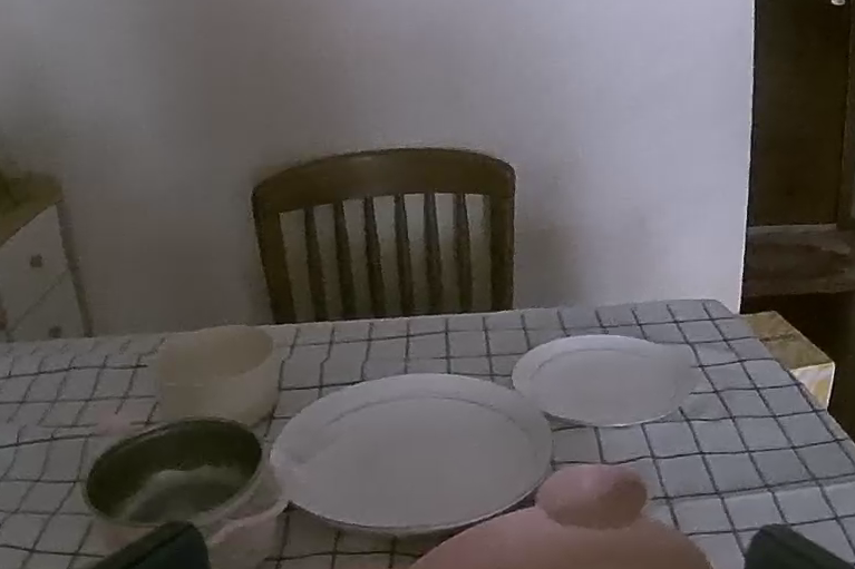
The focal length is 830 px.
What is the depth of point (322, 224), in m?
1.467
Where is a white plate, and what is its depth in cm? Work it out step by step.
Position in the image: (581, 379)
Edge pixels: (513, 380), (692, 380)
Span in pixels = 692 − 513 = 179 px
Real span ≈ 16.1 cm
Distance = focal length × real span / span in pixels = 830 × 16.1 / 179 = 74.7 cm
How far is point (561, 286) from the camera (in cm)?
157.6
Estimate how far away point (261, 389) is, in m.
0.677
